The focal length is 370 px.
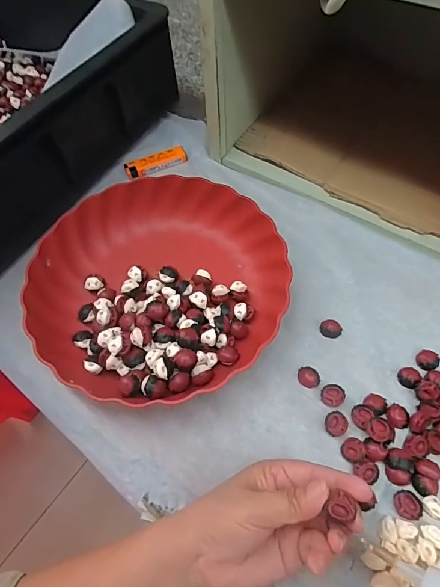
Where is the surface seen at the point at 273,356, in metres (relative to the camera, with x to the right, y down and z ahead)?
(0.051, 0.060, 0.356)

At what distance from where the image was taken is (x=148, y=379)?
0.32 meters

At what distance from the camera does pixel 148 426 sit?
0.33 m

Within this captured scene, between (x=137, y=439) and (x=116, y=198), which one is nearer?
(x=137, y=439)

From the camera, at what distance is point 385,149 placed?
51.6cm

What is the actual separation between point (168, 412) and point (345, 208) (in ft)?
0.98

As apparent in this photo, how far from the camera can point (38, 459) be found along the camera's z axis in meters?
1.14

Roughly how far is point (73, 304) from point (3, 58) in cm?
51.7

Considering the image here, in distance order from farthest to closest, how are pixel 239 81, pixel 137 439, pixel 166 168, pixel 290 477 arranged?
pixel 166 168
pixel 239 81
pixel 137 439
pixel 290 477

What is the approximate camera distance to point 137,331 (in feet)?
1.10

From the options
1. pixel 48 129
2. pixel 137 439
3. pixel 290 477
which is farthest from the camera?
pixel 48 129

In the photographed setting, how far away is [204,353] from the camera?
0.34 m

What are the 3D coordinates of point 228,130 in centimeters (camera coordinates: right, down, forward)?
(1.0, -20.6, 47.2)

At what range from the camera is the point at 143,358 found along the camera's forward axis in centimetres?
33.0

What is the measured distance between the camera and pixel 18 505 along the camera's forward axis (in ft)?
3.71

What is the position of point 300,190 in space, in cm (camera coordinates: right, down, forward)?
(9.9, -12.7, 45.9)

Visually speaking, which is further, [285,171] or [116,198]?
[285,171]

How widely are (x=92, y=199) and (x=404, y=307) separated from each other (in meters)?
0.35

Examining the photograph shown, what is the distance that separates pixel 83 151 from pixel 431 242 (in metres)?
0.41

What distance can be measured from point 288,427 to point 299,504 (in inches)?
3.24

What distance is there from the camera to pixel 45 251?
0.38 metres

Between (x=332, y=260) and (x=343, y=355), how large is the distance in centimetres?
10.8

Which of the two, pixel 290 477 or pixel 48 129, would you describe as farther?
pixel 48 129
